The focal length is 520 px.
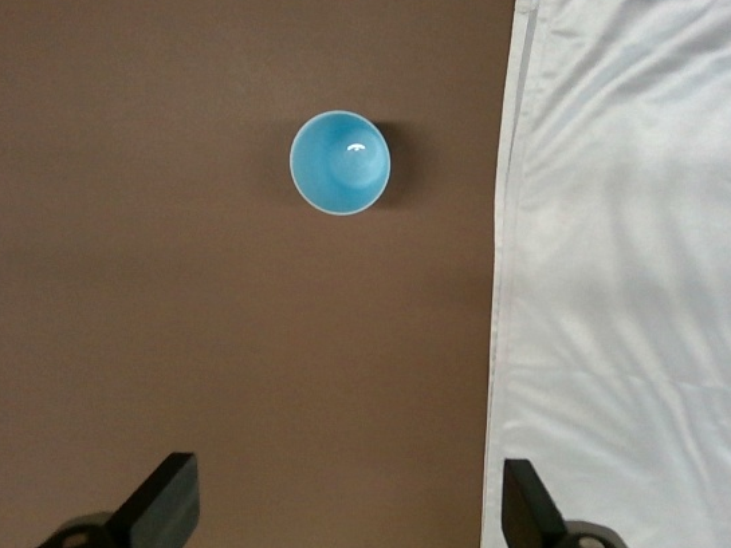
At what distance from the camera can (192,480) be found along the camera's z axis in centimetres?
14.6

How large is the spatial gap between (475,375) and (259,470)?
26.4 centimetres

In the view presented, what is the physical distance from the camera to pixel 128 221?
521mm

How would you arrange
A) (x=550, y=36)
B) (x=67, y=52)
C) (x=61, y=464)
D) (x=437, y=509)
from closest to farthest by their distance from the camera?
1. (x=550, y=36)
2. (x=67, y=52)
3. (x=437, y=509)
4. (x=61, y=464)

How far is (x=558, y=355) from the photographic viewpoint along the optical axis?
489 mm

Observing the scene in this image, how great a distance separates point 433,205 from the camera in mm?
473

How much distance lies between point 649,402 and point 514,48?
351mm

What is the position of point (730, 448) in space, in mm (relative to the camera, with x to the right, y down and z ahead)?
(356, 170, 486)

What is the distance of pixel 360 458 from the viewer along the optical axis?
1.814 feet

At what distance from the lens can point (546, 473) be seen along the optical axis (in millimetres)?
524

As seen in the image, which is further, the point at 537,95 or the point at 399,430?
the point at 399,430

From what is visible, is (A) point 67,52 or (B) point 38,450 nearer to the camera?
(A) point 67,52

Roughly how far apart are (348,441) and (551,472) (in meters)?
0.214

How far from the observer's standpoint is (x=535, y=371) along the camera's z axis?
0.496 m

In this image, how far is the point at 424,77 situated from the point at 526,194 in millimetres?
135

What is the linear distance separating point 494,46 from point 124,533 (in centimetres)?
43.3

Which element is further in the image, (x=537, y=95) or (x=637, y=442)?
(x=637, y=442)

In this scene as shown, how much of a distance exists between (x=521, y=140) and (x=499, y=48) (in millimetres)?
77

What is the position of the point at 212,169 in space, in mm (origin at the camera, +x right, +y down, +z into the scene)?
(-143, -98, 495)

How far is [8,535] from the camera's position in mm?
656

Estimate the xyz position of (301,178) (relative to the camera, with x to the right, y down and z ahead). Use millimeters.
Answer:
(-50, -75, 413)

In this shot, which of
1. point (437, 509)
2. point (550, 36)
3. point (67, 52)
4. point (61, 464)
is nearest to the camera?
point (550, 36)

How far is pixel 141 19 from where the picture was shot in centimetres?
46.9
